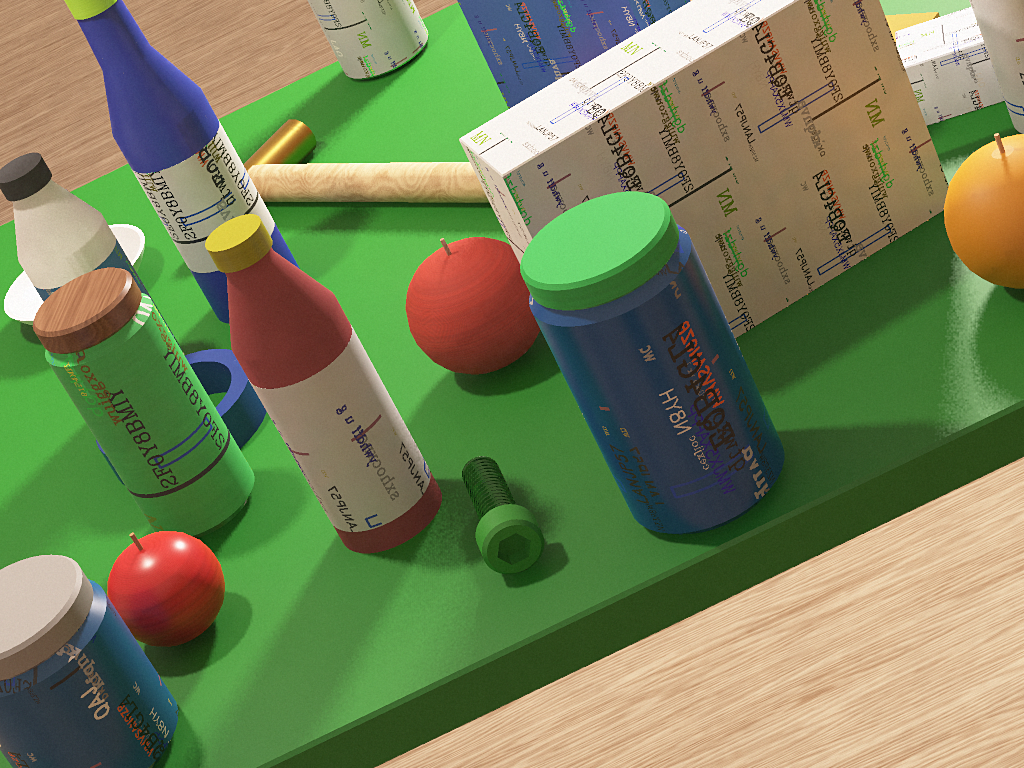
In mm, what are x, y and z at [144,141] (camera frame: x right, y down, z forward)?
(-217, -143, 1474)

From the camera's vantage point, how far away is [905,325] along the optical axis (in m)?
1.250

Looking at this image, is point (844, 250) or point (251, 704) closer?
point (251, 704)

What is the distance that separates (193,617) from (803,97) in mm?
404

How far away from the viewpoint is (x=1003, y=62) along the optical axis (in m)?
1.312

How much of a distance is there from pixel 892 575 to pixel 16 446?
1230 mm

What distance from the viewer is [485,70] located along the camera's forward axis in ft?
5.563

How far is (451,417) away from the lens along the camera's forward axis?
1356 millimetres

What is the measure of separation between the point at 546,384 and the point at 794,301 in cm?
14.1

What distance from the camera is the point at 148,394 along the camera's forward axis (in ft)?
4.297

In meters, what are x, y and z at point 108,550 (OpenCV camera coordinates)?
(-0.225, 0.093, 1.391)

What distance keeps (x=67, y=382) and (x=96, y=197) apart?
0.505 metres

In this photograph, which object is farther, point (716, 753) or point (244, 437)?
point (716, 753)

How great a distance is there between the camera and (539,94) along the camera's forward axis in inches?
50.08

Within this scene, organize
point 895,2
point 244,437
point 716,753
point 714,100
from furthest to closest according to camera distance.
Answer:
point 716,753, point 895,2, point 244,437, point 714,100

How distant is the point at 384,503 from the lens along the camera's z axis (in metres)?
1.264

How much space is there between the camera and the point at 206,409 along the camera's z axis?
134.2 cm

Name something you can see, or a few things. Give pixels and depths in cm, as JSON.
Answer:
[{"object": "jar", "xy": [143, 403], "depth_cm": 131.0}]
